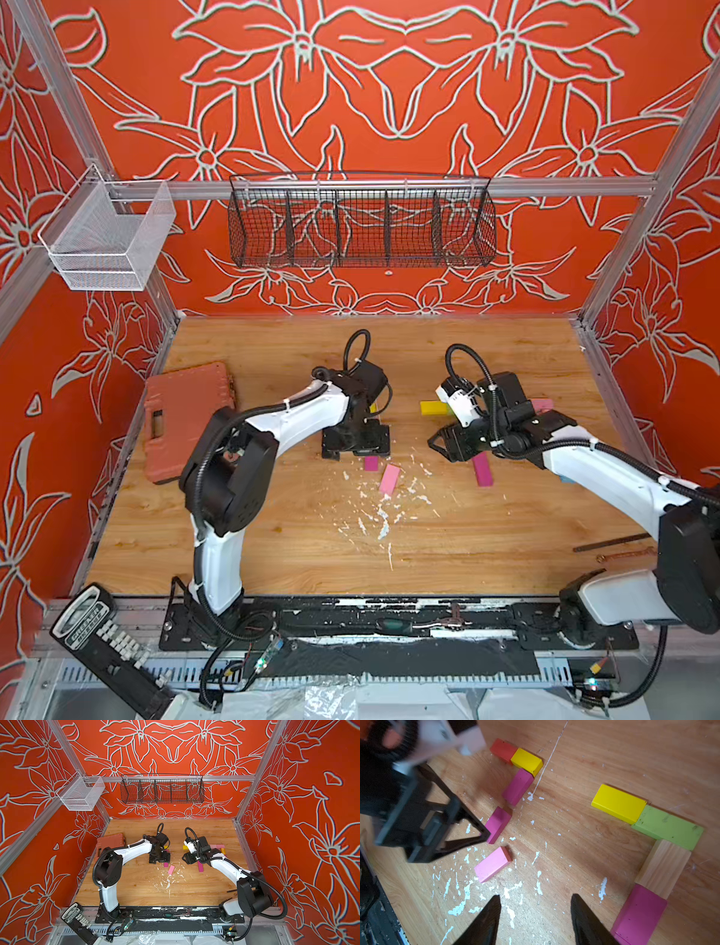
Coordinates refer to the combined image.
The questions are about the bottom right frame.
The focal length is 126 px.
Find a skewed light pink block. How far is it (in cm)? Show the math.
Pixel: (493, 864)
Edges: (477, 876), (508, 852)
Size in the image = √((508 - 477)² + (876 - 852)²) = 39 px
True size ≈ 6.7 cm
Distance from the camera = focal length × true size / size in the image = 126 × 6.7 / 39 = 21.6 cm
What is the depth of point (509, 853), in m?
0.227
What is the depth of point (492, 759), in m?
0.284
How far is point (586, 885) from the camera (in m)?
0.180
